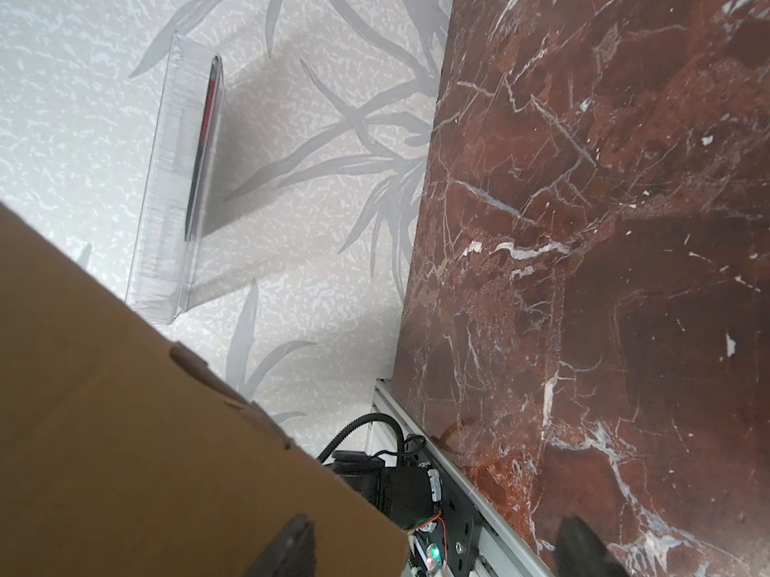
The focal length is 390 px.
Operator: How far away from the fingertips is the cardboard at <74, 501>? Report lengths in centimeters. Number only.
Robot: 6.9
